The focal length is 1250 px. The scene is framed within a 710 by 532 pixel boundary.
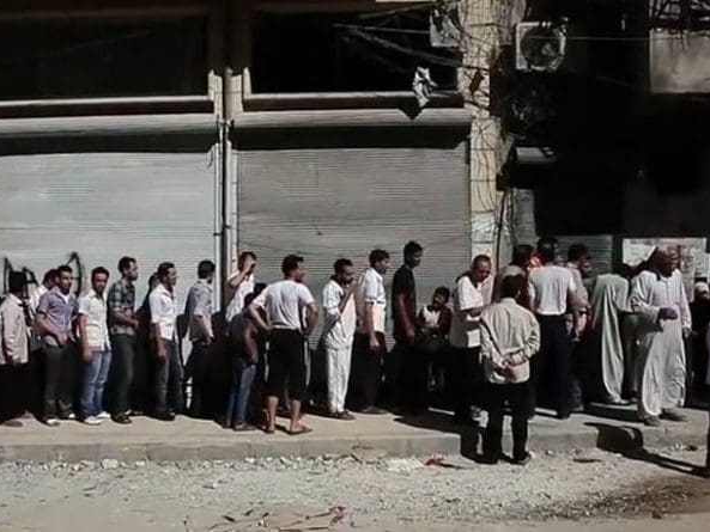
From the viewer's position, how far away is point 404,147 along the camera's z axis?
14.3 metres

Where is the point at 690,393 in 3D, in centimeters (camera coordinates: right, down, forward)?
(359, 137, 1355)

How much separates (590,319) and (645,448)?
66.9 inches

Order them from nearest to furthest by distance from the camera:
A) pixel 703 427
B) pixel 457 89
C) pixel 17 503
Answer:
1. pixel 17 503
2. pixel 703 427
3. pixel 457 89

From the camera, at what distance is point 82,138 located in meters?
14.5

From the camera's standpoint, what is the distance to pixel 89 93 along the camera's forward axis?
1474 cm

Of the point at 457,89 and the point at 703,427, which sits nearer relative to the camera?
the point at 703,427

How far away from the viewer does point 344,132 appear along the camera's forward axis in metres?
14.3

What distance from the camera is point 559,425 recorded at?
12282 millimetres

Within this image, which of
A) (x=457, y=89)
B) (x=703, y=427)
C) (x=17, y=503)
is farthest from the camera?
(x=457, y=89)

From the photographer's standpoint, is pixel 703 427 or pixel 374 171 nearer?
pixel 703 427

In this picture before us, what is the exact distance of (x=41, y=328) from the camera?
1284cm

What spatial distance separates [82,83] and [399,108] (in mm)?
3792

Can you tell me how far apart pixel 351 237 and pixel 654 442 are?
4283 mm

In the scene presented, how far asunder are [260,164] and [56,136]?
7.88ft

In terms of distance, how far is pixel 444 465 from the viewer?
37.3ft

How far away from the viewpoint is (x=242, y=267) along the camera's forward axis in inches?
525

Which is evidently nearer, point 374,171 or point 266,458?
point 266,458

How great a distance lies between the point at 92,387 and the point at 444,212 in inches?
174

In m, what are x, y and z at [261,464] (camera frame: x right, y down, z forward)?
(-0.86, 1.83, 11.54)

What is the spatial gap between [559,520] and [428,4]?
6964mm

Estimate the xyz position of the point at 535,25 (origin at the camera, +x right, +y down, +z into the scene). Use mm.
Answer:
(2014, -2682, 14049)

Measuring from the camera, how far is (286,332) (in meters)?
12.2
